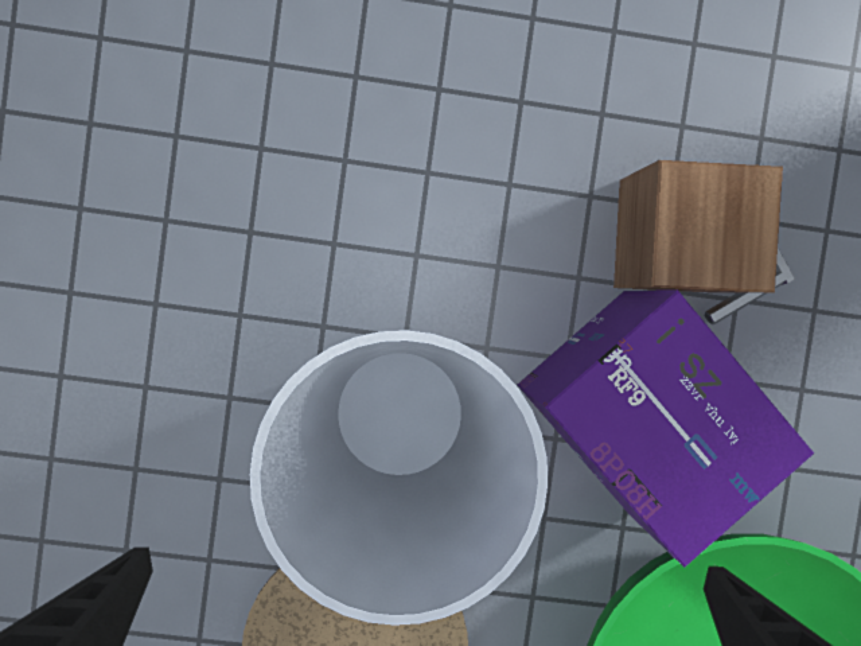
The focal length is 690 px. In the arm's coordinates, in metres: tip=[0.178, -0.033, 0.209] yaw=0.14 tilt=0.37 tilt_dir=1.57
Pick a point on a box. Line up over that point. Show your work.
Box: at (666, 419)
Going straight down, the gripper lands at: (411, 411)
Gap right in the image ≈ 0.094 m
Gap up in the image ≈ 0.010 m
Image right, in the arm's axes = (cos(yaw), sin(yaw)) = (cos(0.14), sin(0.14)) = (0.990, 0.140)
Image up, in the arm's axes = (-sin(yaw), cos(yaw)) = (-0.140, 0.990)
Move = gap right × image right + gap up × image up = 0.094 × (0.990, 0.140) + 0.010 × (-0.140, 0.990) = (0.092, 0.023) m
Goal = tip + move = (0.178, -0.033) + (0.092, 0.023) = (0.270, -0.010) m
Length of the move = √(0.092² + 0.023²) = 0.095 m
Lined up to begin with (within 0.02 m)? 0.095 ≥ 0.02, so no
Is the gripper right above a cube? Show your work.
Cube: at (698, 228)
Going straight down, the gripper lands at: (411, 411)
Gap right in the image ≈ 0.109 m
Gap up in the image ≈ 0.084 m
Image right, in the arm's axes = (cos(yaw), sin(yaw)) = (cos(0.14), sin(0.14)) = (0.990, 0.140)
Image up, in the arm's axes = (-sin(yaw), cos(yaw)) = (-0.140, 0.990)
Move = gap right × image right + gap up × image up = 0.109 × (0.990, 0.140) + 0.084 × (-0.140, 0.990) = (0.096, 0.098) m
Goal = tip + move = (0.178, -0.033) + (0.096, 0.098) = (0.274, 0.065) m
Length of the move = √(0.096² + 0.098²) = 0.137 m
Lined up (within 0.02 m)? 0.137 ≥ 0.02, so no
